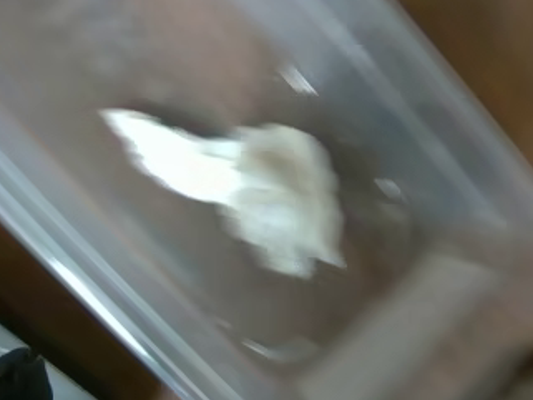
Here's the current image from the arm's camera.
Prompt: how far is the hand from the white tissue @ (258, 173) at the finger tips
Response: 0.173 metres

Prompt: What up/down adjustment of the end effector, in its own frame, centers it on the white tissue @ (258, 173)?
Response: 0.038 metres down

